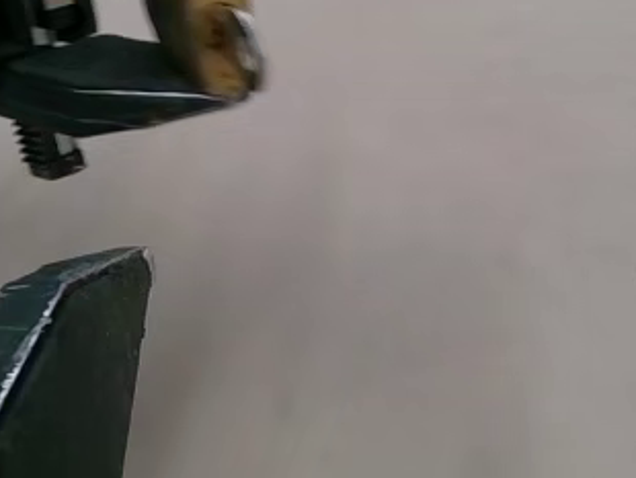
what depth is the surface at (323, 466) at around 19.8 centimetres
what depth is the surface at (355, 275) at around 23.7 centimetres
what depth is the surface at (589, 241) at around 21.7 centimetres
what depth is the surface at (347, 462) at around 19.6 centimetres
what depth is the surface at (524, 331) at around 20.4 centimetres
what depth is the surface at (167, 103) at around 15.3 centimetres
